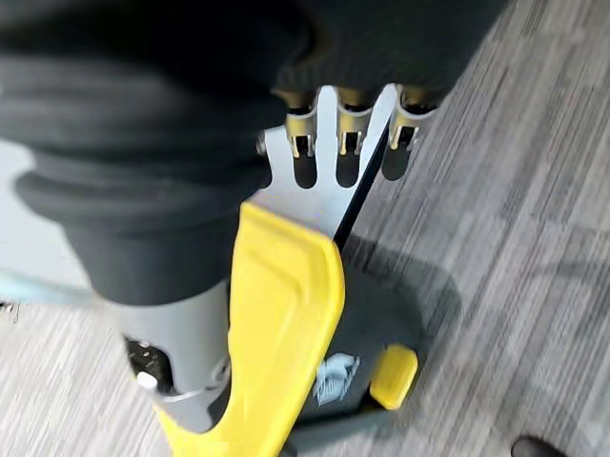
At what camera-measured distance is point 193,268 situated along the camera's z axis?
0.202 feet

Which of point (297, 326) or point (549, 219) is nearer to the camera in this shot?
point (297, 326)

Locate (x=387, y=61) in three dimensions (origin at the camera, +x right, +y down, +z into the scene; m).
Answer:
(0.021, -0.041, 0.068)

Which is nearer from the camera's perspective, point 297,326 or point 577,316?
point 297,326

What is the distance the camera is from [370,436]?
64.5 centimetres

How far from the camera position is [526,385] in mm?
524

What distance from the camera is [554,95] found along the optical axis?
2.104 feet

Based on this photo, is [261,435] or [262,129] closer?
[262,129]

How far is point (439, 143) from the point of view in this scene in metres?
0.766

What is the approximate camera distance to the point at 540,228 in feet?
1.915

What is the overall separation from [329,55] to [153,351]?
7.7 cm

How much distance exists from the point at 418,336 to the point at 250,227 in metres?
0.448

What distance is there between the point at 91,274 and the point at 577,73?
3.050ft

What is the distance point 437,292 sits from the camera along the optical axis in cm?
65.6

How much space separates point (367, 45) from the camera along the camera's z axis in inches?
2.45

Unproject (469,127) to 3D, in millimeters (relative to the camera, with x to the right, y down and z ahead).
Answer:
(430, -284, 731)

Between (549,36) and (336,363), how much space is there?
877 millimetres
